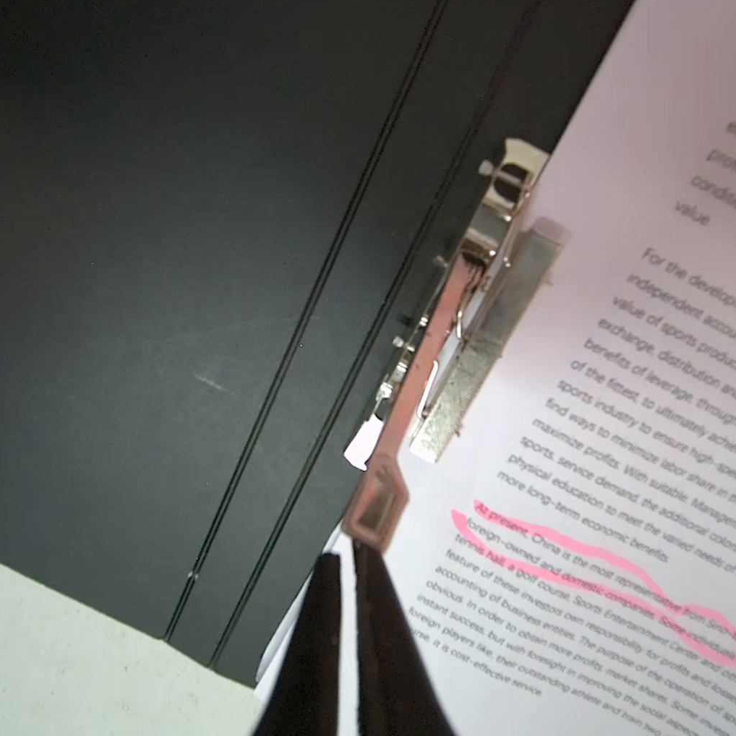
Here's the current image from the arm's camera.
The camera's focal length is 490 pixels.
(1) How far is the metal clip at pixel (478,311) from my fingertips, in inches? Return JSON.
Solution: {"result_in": 3}
